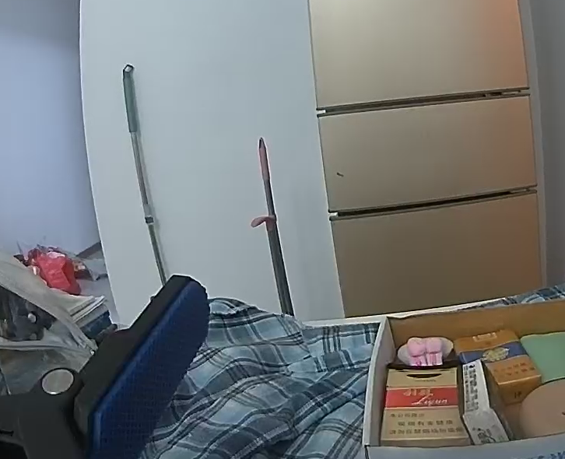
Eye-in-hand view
**Tell me the distance between the camera and the spot at pixel <240, 1>.**
Roughly 5.0 ft.

**Guess how far the spot at pixel <17, 15> is from the lens.**
Depth: 9.0 ft.

**Estimate the real-world distance between the spot at pixel <17, 15> and the spot at pixel <360, 345>.**
roughly 11.1 ft

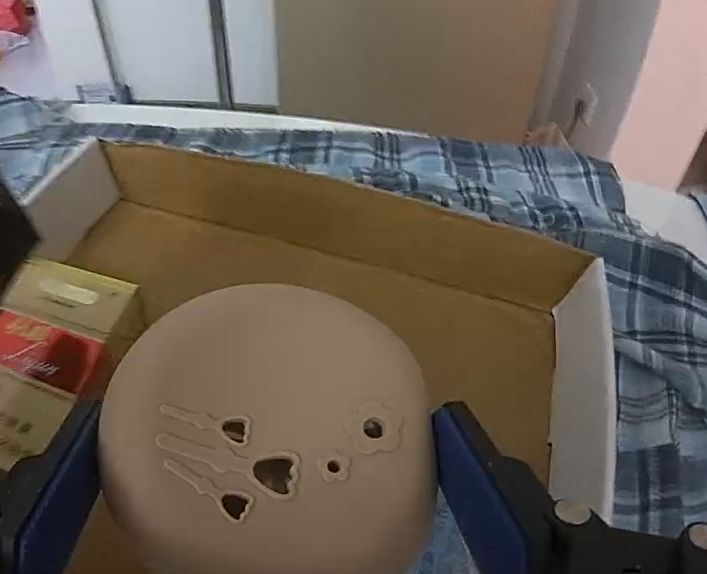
**Tell me the distance between the camera and the spot at pixel <334, 536>.**
Roughly 0.3 ft.

**Guess how far the spot at pixel <341, 238> is from the lens.**
Depth: 0.7 ft.

**Estimate the real-world distance between the spot at pixel <626, 418> and the spot at pixel <581, 522>.**
roughly 0.5 ft

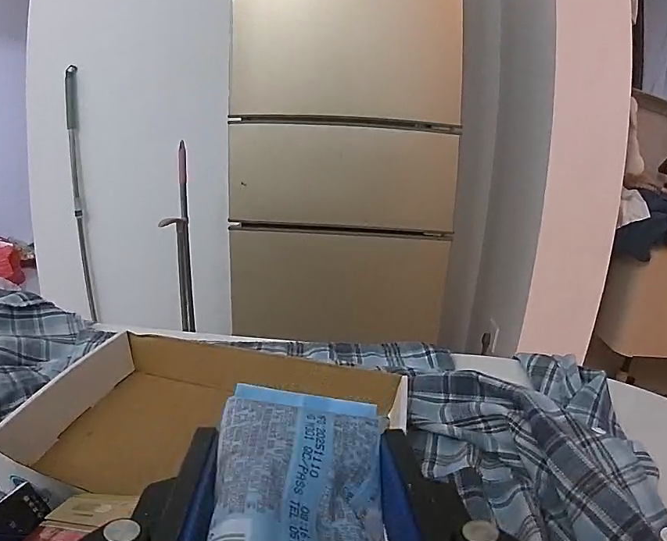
**Tell me the distance between the camera and the spot at pixel <18, 39>.**
Roughly 8.7 ft.

**Guess how far the spot at pixel <118, 271> is from the lens.**
Depth: 5.5 ft.

**Estimate the real-world distance between the spot at pixel <367, 537> and the spot at pixel <562, 347>.**
roughly 4.5 ft

